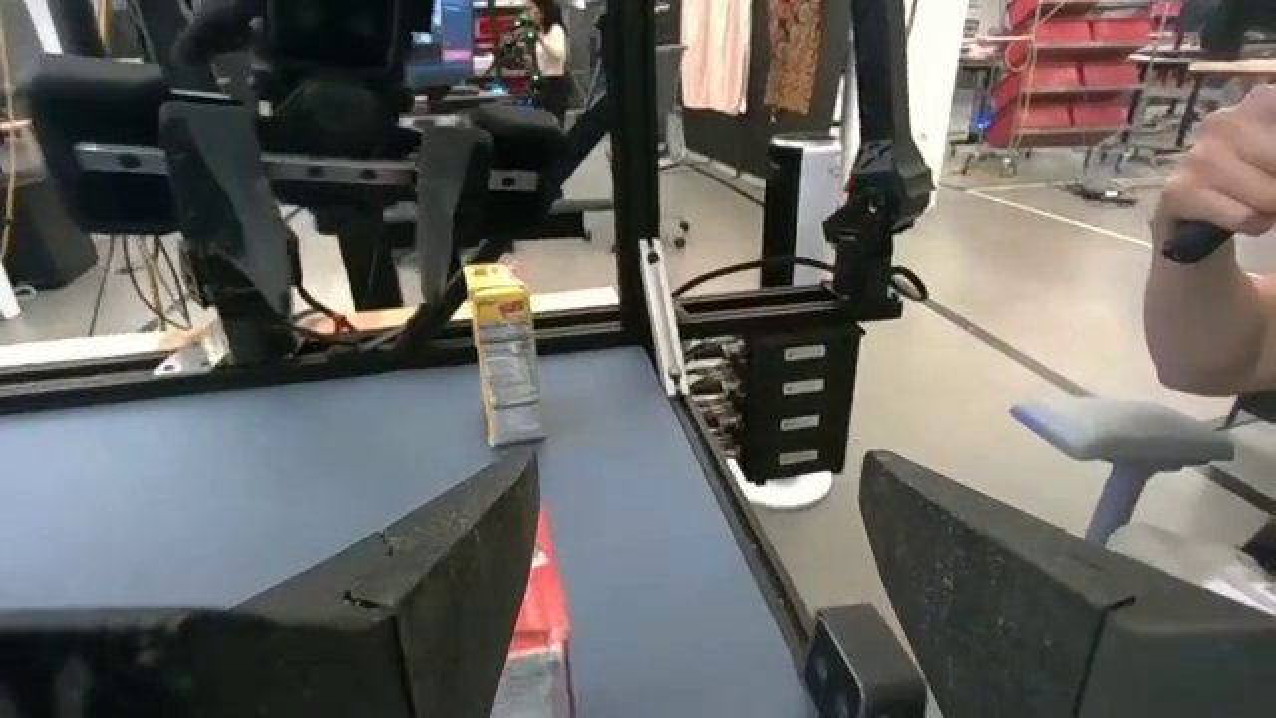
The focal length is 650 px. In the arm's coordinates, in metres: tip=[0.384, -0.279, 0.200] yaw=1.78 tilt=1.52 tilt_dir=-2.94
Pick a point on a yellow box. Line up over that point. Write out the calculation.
Yellow box: at (499, 292)
Going straight down, the gripper lands: below the picture
Error right in the picture ≈ -0.106 m
Error up in the picture ≈ 0.327 m
Picture right, in the arm's axes = (cos(yaw), sin(yaw)) = (cos(1.78), sin(1.78)) = (-0.208, 0.978)
Picture up, in the arm's axes = (-sin(yaw), cos(yaw)) = (-0.978, -0.208)
Move = error right * picture right + error up * picture up = -0.106 * (-0.208, 0.978) + 0.327 * (-0.978, -0.208) = (-0.298, -0.172) m
Goal = tip + move = (0.384, -0.279) + (-0.298, -0.172) = (0.086, -0.451) m
Length of the move = sqrt((-0.298)^2 + (-0.172)^2) = 0.344 m
Lined up before the move (within 0.02 m)? 0.344 >= 0.02, so no
